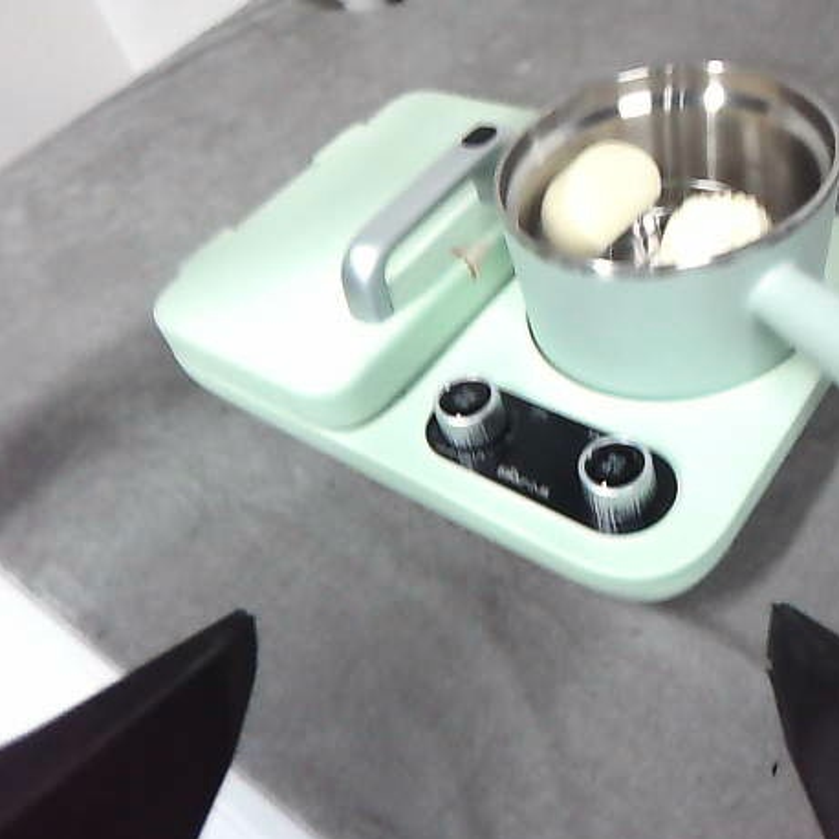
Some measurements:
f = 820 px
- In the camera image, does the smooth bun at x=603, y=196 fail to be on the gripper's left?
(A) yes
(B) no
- A
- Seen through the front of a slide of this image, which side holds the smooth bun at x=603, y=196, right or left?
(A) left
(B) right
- B
